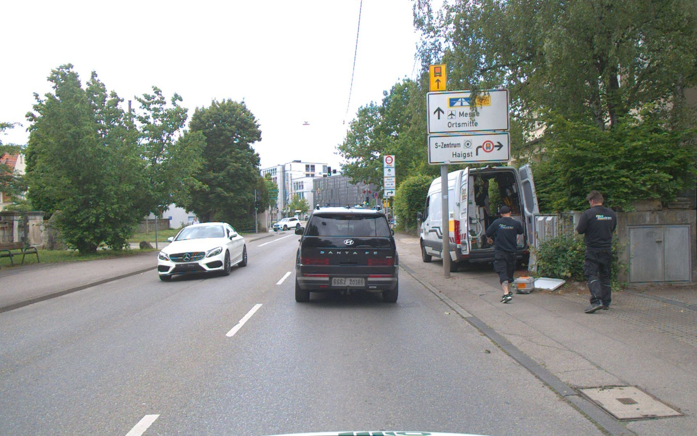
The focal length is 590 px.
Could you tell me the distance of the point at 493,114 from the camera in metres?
14.5

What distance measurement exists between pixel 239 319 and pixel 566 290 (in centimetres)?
622

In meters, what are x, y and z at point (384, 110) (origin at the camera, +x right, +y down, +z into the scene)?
(2.88, -9.24, 54.89)

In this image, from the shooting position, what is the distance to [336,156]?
54.5 m

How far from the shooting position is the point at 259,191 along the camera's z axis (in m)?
63.0

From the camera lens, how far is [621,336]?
7.19 meters

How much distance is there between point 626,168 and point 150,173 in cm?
2108

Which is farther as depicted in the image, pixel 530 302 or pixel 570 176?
pixel 570 176

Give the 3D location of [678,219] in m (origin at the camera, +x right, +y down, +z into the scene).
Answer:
(6.24, 0.10, 11.27)

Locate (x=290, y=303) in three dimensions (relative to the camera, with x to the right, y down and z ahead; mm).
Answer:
(-1159, 1551, 10731)

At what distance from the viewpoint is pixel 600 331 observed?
7.51 meters

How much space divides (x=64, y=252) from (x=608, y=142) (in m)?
24.1

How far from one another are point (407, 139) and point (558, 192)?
37.9 metres

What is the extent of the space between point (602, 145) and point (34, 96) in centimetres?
2160

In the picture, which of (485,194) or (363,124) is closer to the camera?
(485,194)

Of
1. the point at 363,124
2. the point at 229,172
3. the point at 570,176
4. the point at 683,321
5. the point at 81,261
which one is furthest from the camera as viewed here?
the point at 363,124

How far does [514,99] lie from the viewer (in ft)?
58.2

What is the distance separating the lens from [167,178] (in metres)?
26.9

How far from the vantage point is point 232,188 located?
50.0m

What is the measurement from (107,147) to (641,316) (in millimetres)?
22236

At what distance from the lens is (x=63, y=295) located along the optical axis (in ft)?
44.3

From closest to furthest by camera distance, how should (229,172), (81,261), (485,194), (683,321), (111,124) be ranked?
1. (683,321)
2. (485,194)
3. (81,261)
4. (111,124)
5. (229,172)

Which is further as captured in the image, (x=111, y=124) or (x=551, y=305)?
(x=111, y=124)
